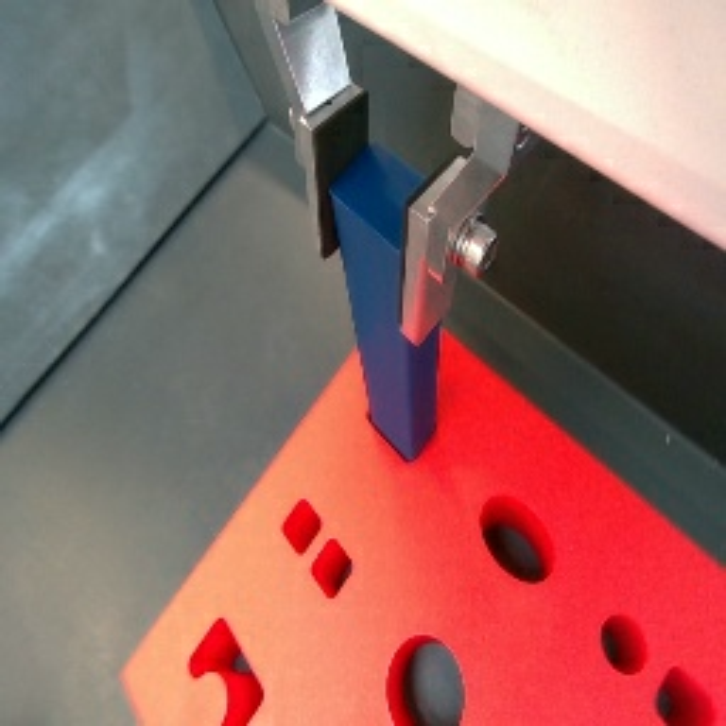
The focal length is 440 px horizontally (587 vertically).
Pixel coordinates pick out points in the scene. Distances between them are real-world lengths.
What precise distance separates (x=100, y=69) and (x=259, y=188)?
0.164 meters

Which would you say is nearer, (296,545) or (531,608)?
(531,608)

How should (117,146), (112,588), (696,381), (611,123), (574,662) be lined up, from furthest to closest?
(117,146)
(112,588)
(696,381)
(574,662)
(611,123)

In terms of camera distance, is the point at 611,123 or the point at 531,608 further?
the point at 531,608

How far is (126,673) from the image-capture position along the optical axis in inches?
9.34

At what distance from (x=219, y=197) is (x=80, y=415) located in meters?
0.192

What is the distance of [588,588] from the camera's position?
19.8 centimetres

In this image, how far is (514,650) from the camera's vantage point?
0.196 m

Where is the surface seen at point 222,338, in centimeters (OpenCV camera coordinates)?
(-10.9, -1.5, 36.4)

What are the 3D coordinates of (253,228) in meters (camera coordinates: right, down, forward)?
(-0.091, -0.091, 0.398)

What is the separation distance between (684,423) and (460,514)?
0.141 m

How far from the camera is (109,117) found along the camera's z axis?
0.404 metres

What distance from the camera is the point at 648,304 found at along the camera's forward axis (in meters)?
0.234

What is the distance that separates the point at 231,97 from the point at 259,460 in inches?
11.02

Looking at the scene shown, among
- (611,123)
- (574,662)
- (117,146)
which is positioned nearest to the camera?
(611,123)

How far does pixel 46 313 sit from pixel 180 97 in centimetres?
19.4

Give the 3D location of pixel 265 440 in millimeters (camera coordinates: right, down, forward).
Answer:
(-65, 43, 322)

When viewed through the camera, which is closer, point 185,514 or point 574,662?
point 574,662

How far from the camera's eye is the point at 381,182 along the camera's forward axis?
13.1 centimetres

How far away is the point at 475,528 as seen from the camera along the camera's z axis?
8.61 inches

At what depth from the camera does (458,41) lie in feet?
0.243

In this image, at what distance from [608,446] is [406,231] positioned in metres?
0.215

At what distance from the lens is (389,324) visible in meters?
0.155
